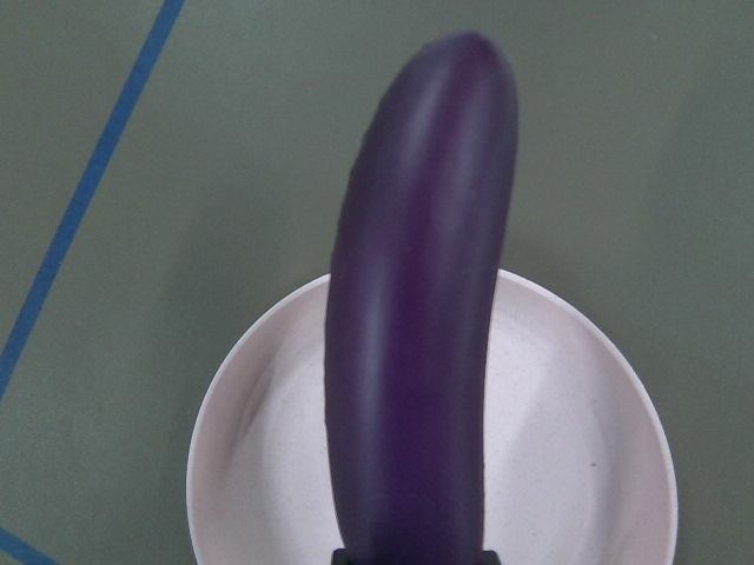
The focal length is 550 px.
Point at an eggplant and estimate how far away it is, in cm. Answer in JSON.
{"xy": [417, 250], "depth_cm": 11.7}
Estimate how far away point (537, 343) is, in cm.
23.6
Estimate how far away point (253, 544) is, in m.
0.25
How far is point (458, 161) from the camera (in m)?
0.12
